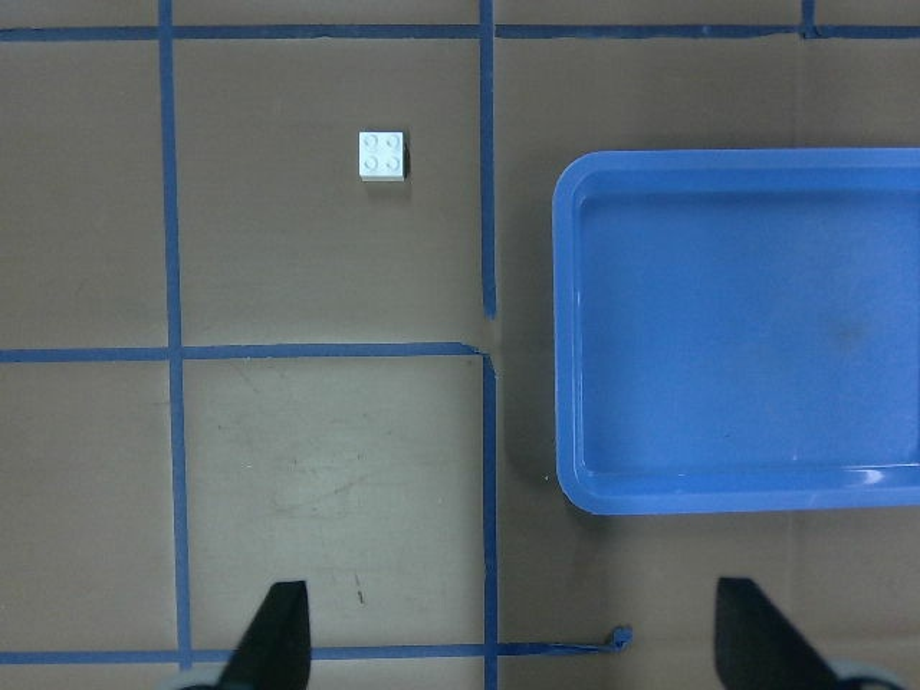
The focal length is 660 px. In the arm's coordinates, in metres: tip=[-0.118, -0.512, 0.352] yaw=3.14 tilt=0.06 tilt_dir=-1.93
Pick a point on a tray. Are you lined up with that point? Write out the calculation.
Tray: pixel (739, 286)
Going straight down, the gripper lands at: (470, 398)
Gap right in the image ≈ 0.211 m
Gap up in the image ≈ 0.085 m
Image right, in the arm's axes = (cos(yaw), sin(yaw)) = (cos(3.14), sin(3.14)) = (-1.000, 0.002)
Image up, in the arm's axes = (-sin(yaw), cos(yaw)) = (-0.002, -1.000)
Move = gap right · image right + gap up · image up = 0.211 · (-1.000, 0.002) + 0.085 · (-0.002, -1.000) = (-0.211, -0.085) m
Goal = tip + move = (-0.118, -0.512) + (-0.211, -0.085) = (-0.329, -0.597) m
Distance to move = √((-0.211)² + (-0.085)²) = 0.227 m
Lined up (within 0.02 m)? 0.227 ≥ 0.02, so no
